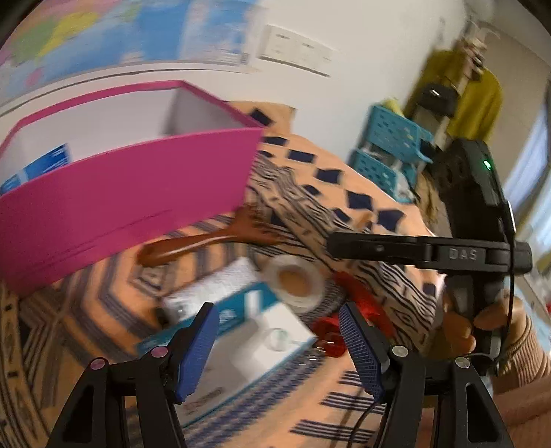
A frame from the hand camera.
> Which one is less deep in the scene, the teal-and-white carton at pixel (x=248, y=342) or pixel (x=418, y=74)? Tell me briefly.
The teal-and-white carton at pixel (x=248, y=342) sits closer.
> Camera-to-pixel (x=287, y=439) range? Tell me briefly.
Roughly 0.104 meters.
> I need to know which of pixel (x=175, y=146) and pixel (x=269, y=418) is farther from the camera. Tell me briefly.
Pixel (x=175, y=146) is the farther one.
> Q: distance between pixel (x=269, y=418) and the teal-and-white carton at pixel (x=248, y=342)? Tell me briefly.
Somewhere around 0.059 meters.
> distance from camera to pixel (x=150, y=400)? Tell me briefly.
It's roughly 0.044 meters from the lens.
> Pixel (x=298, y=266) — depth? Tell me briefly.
0.219 meters, roughly.
